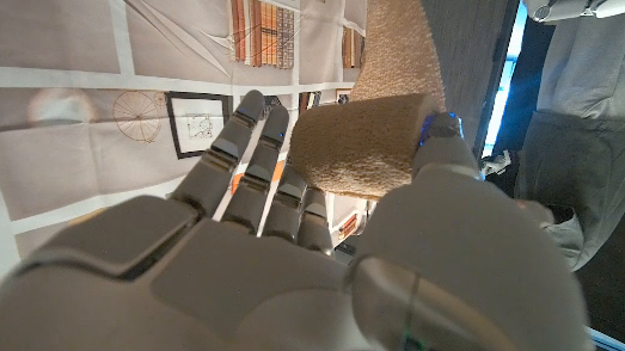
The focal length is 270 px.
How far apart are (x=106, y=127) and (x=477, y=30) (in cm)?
195.4

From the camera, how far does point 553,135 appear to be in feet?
3.838

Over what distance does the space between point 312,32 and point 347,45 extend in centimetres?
18.6

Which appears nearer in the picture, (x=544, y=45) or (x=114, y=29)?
(x=114, y=29)

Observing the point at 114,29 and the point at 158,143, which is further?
the point at 158,143

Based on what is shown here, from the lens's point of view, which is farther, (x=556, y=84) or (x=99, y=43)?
(x=556, y=84)

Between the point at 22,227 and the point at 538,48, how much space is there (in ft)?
6.866

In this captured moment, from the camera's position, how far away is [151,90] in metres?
0.363

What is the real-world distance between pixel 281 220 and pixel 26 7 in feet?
1.092

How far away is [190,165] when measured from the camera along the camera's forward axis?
1.424 feet

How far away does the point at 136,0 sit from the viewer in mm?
332

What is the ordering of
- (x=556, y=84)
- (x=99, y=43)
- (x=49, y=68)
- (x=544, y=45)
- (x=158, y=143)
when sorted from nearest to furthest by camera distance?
1. (x=49, y=68)
2. (x=99, y=43)
3. (x=158, y=143)
4. (x=556, y=84)
5. (x=544, y=45)

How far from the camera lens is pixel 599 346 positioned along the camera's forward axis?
5.148 ft

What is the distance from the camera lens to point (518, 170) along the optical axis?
1.404 m

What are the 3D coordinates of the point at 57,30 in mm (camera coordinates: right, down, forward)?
(-265, -139, 267)

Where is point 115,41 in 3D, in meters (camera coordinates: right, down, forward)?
(-0.242, -0.152, 0.316)

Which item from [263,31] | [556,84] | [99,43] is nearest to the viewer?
[99,43]

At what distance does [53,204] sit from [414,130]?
1.247 ft

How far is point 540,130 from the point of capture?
121.8 cm

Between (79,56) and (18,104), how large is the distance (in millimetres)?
74

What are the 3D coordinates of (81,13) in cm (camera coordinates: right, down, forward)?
(-25.5, -16.5, 28.4)

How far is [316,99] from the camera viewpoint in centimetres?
68.8

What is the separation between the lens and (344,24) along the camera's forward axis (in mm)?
753
